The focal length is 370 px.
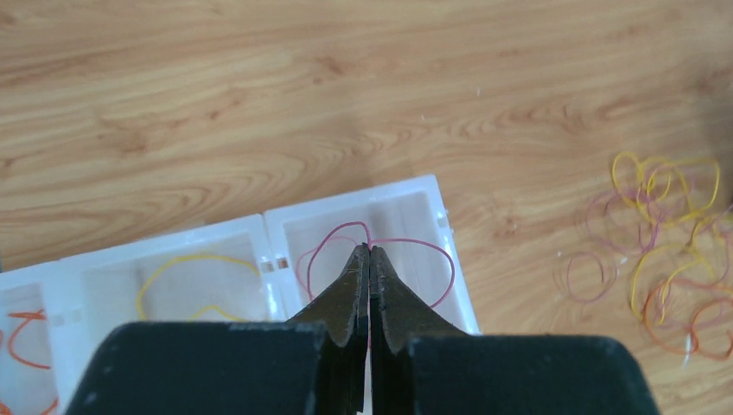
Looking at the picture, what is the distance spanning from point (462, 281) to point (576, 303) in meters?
0.17

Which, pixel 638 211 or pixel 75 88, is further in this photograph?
pixel 638 211

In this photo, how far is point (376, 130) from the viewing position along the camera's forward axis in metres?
0.34

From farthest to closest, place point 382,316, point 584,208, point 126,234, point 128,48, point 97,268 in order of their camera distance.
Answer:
point 584,208 → point 128,48 → point 126,234 → point 97,268 → point 382,316

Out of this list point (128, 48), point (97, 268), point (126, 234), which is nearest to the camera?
point (97, 268)

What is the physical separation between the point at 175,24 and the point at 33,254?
222 mm

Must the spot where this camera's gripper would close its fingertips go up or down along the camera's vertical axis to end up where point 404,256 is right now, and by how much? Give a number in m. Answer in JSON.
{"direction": "down", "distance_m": 0.022}

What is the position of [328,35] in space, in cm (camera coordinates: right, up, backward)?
(-4.2, 16.6, -35.0)

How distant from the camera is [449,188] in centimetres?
34.8

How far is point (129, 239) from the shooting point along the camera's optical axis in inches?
11.75

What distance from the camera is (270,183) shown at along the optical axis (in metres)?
0.32

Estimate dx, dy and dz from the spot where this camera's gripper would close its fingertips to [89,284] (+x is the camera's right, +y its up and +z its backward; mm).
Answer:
(-171, -27, -75)

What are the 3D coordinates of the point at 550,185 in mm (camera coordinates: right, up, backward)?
(173, 25, -364)

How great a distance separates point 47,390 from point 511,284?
1.238 ft

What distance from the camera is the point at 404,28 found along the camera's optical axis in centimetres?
36.3

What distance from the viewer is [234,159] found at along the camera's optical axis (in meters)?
0.32

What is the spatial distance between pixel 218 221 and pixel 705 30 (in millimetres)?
563

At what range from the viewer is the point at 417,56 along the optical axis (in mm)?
361

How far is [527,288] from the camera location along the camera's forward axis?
0.35m

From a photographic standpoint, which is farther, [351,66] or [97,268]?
[351,66]

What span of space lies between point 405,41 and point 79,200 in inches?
12.46

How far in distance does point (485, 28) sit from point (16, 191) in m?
0.44

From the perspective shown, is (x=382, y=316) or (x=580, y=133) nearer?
(x=382, y=316)

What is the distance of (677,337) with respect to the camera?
0.36 meters

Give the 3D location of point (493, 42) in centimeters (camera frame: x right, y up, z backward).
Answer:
(12.2, 17.1, -37.7)

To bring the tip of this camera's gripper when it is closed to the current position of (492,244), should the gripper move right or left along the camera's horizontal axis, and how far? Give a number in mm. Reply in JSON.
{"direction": "right", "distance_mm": 112}

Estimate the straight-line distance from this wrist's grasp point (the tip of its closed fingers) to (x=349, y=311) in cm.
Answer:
6.6
